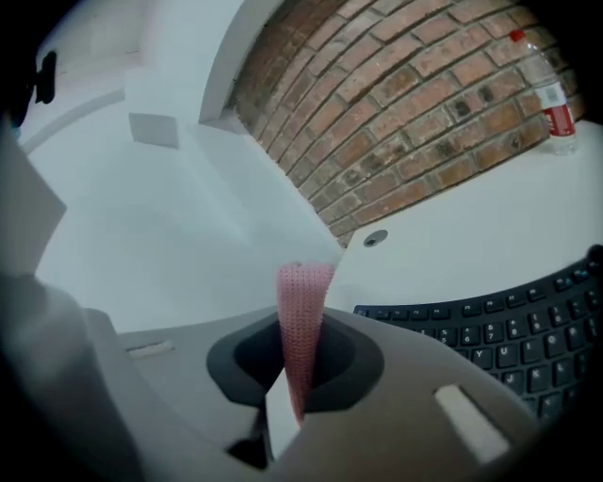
Is there a pink cloth in this image? Reply YES or NO.
YES
How far is the point at x=184, y=217 from the point at x=191, y=286 (millimetres)? Just the number.
220
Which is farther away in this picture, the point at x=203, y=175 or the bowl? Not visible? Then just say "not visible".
not visible
